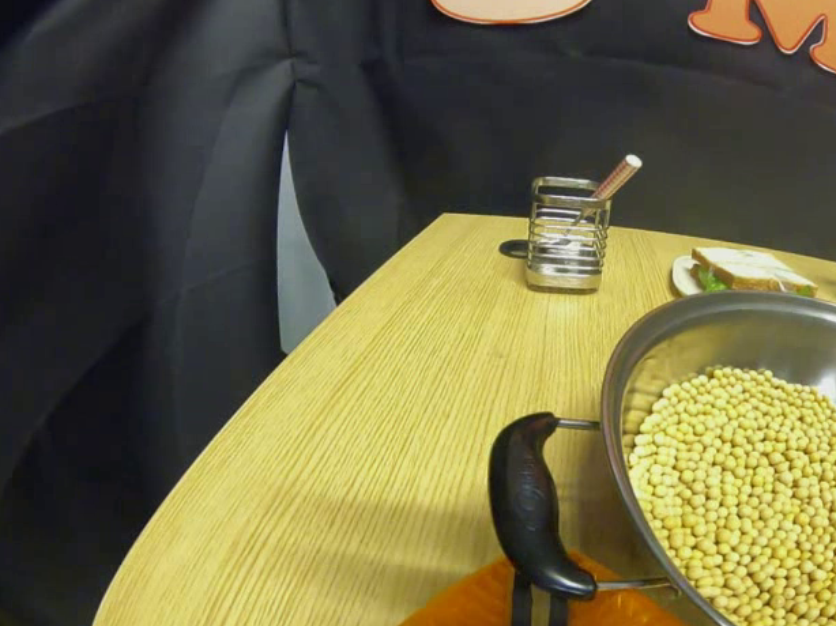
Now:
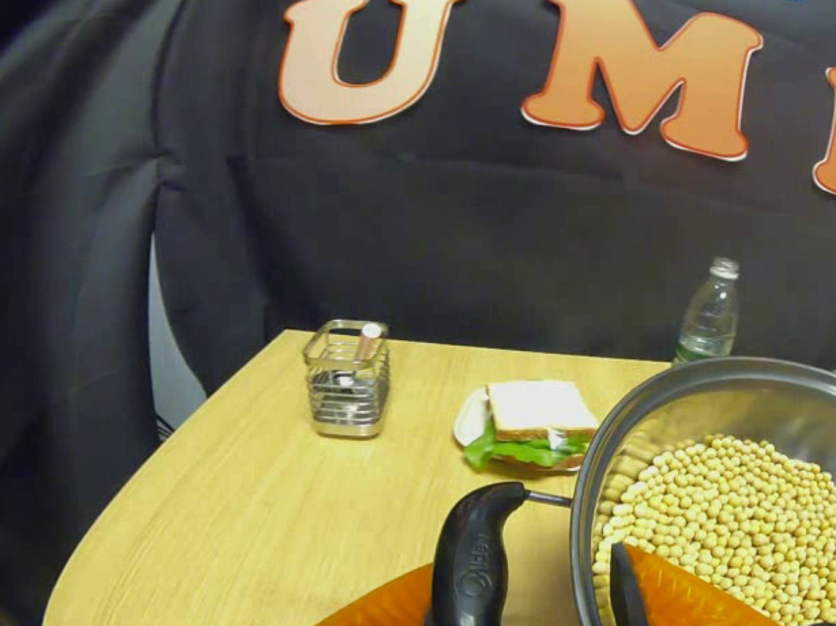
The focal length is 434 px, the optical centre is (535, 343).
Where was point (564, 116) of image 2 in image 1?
[727, 31]
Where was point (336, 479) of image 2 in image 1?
[572, 325]
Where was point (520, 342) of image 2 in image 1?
[684, 238]
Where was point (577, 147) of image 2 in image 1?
[739, 59]
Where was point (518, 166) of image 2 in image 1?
[685, 69]
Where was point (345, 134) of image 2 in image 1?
[507, 33]
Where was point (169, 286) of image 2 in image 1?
[302, 180]
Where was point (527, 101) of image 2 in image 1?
[692, 15]
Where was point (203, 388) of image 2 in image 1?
[332, 284]
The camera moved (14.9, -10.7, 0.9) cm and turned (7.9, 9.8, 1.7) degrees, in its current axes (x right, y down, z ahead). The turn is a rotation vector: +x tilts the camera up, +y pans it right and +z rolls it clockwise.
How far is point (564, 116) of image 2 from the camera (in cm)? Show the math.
Match in image 1: (727, 31)
Lens distortion: too large to triangulate
Estimated depth ≈ 55.0 cm
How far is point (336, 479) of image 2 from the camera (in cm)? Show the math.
Match in image 1: (572, 325)
Lens distortion: too large to triangulate
Estimated depth ≈ 34.6 cm
